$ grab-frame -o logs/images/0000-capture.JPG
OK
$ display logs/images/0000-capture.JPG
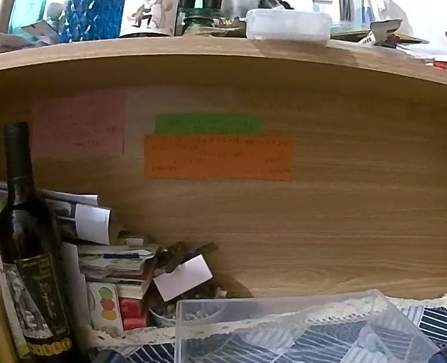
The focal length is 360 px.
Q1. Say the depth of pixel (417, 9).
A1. 19.1 in

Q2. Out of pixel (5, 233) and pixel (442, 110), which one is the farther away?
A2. Pixel (442, 110)

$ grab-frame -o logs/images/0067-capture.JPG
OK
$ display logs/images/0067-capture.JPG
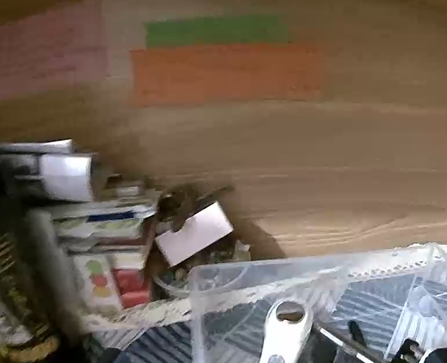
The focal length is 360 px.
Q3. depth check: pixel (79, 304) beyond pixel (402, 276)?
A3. Nope

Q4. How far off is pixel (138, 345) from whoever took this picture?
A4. 12.0 in

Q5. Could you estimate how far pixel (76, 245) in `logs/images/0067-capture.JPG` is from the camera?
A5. 11.4 in

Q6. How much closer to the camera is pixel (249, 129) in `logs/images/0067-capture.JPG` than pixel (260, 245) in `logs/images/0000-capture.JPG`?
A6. 5.1 in

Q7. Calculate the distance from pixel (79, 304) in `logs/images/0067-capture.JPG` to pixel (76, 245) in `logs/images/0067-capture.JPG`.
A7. 2.7 in

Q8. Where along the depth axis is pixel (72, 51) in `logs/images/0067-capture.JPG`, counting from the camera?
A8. 13.6 in

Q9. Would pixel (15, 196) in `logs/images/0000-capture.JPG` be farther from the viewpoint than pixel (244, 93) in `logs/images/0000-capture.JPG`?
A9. Nope

